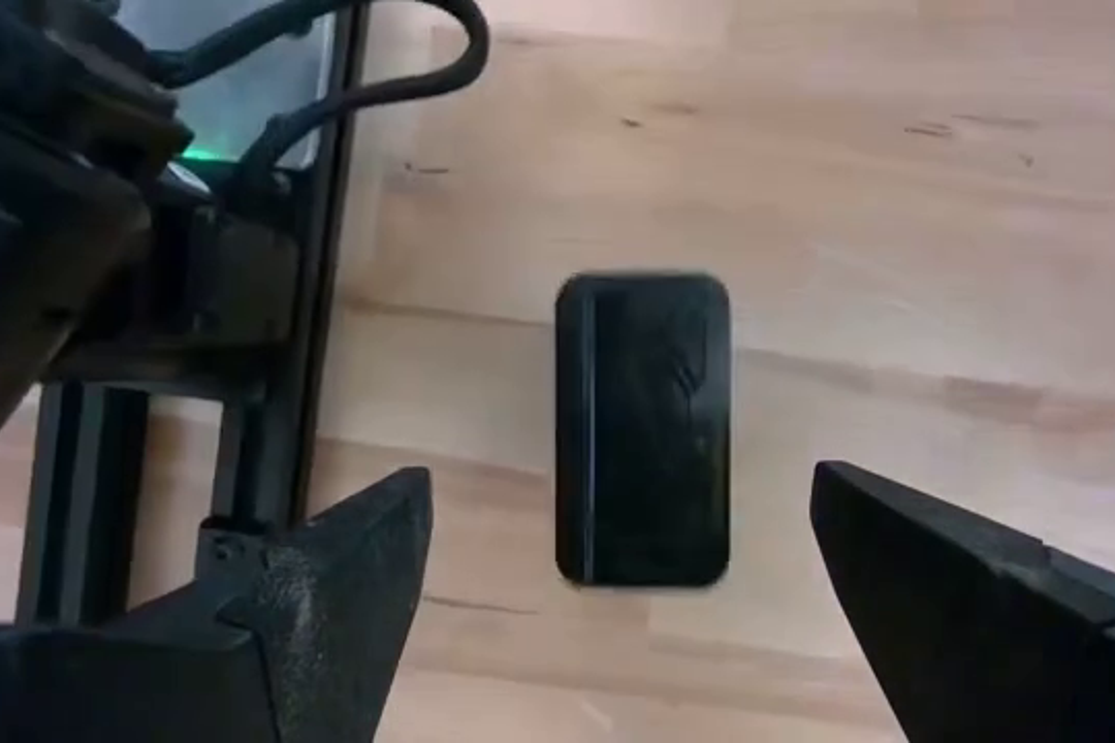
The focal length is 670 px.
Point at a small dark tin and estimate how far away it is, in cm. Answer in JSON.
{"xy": [645, 430], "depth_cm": 12.0}
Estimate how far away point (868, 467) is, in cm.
19.7
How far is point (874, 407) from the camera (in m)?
0.197
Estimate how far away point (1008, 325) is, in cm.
19.4
